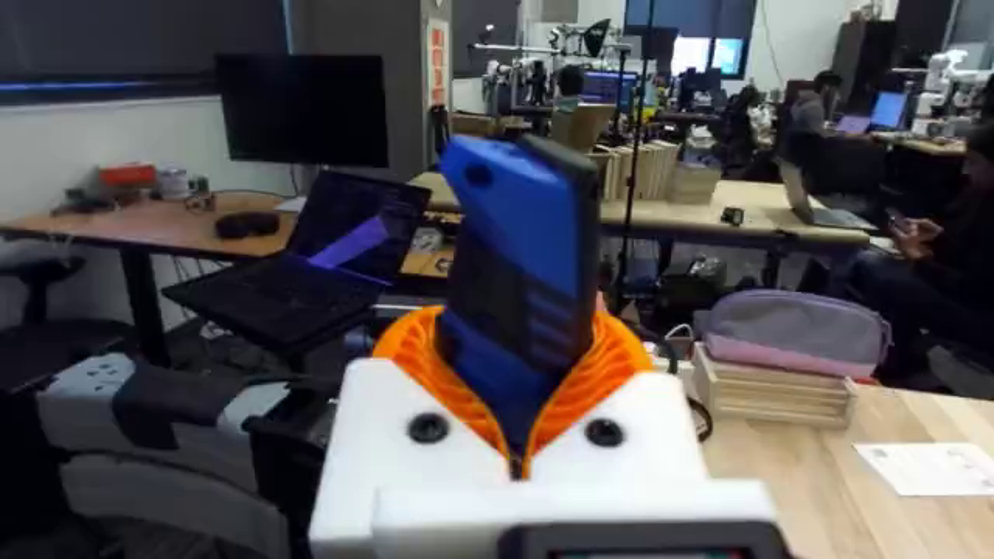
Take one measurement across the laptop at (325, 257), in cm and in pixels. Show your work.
Physical size ~ 41.1 cm
Endpoints: (229, 329), (419, 188)
Size in the image = sqrt((419 - 229)**2 + (329 - 188)**2) = 237 px
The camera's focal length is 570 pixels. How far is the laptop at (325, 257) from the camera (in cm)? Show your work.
Distance from the camera = focal length * physical size / size in the image = 570 * 41.1 / 237 = 98.8 cm
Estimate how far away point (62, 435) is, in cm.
41.0
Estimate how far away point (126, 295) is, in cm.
211.0
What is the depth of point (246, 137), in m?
1.862
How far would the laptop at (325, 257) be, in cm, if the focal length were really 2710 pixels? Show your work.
Distance from the camera = focal length * physical size / size in the image = 2710 * 41.1 / 237 = 470.0 cm
